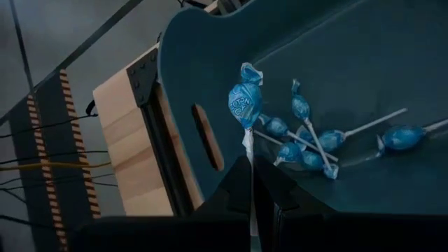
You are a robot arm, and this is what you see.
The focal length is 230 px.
Question: Edge to edge, how wide is the blue candy at pixel [245, 94]?
Answer: 0.016 metres

Question: Figure out whether the blue candy at pixel [245, 94] or the crinkled blue wrapper at pixel [402, 136] is nearer the camera.
Answer: the blue candy

Question: Guess the length of the blue candy at pixel [245, 94].
Answer: 0.036 metres

